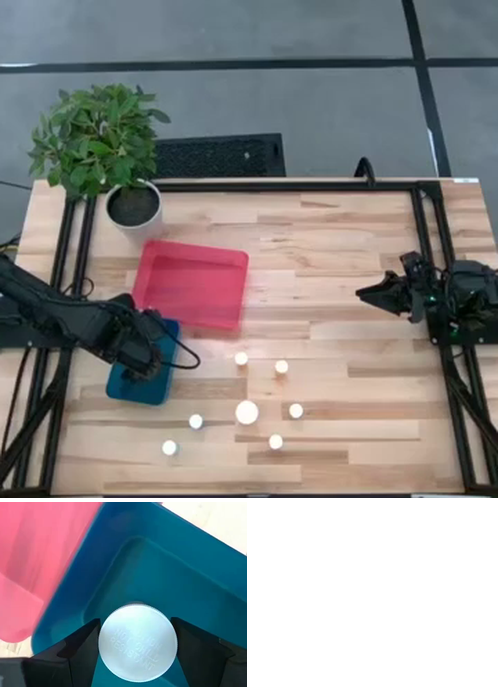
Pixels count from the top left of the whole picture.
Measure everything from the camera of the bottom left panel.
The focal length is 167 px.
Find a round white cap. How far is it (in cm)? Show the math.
Location: (138, 643)
Edge pixels: (109, 615), (166, 671)
Size in pixels = sqrt((166 - 109)^2 + (671 - 615)^2) = 80 px
Physical size ≈ 4.2 cm
Distance = focal length * physical size / size in pixels = 167 * 4.2 / 80 = 8.8 cm
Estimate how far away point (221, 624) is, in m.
0.156
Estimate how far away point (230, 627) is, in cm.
15.6
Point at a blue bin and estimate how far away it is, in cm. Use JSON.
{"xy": [200, 569], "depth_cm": 15.1}
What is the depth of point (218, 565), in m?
0.143
